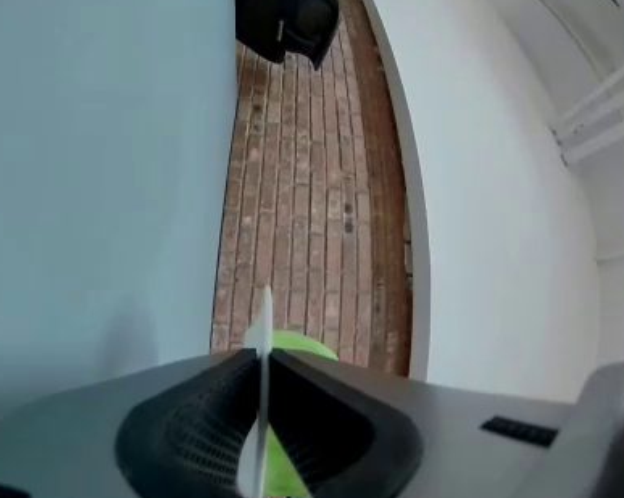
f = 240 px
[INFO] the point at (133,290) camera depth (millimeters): 175
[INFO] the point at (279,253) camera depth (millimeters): 752
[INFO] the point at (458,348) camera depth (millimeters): 735
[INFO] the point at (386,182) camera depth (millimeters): 911
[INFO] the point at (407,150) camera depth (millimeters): 872
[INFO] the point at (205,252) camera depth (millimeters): 513
